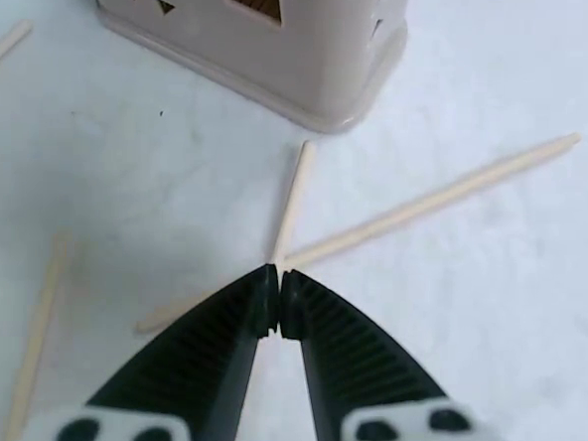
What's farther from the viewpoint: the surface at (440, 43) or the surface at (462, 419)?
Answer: The surface at (440, 43)
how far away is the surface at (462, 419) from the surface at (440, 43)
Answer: 180 mm
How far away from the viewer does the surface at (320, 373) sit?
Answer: 94 mm
